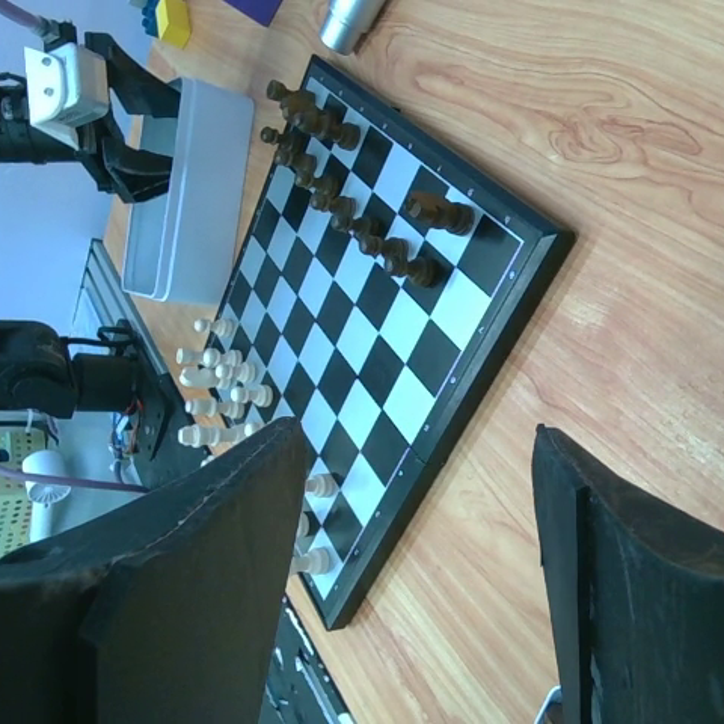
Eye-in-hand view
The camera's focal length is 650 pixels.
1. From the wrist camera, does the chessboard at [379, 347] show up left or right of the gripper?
Left!
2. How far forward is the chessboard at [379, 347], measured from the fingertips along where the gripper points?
I'd say 168 mm.
